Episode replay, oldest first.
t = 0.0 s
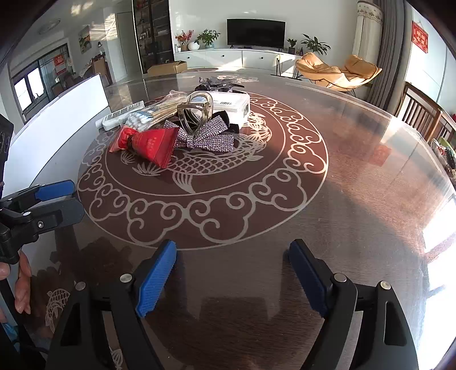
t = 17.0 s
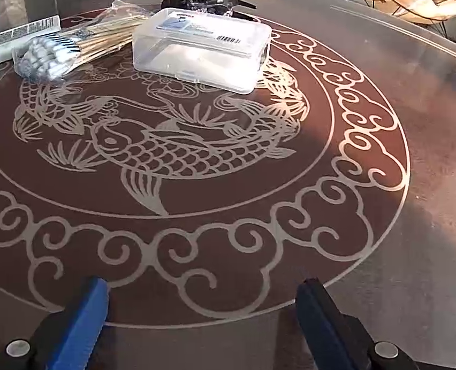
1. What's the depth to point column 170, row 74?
About 218 mm.
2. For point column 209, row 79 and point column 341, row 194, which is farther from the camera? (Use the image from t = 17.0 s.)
Point column 209, row 79.
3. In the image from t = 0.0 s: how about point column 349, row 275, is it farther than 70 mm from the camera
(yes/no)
Yes.
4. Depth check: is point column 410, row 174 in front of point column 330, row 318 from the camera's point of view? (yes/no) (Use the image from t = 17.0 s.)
No.
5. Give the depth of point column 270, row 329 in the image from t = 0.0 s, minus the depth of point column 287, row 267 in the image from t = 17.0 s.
-51 mm.
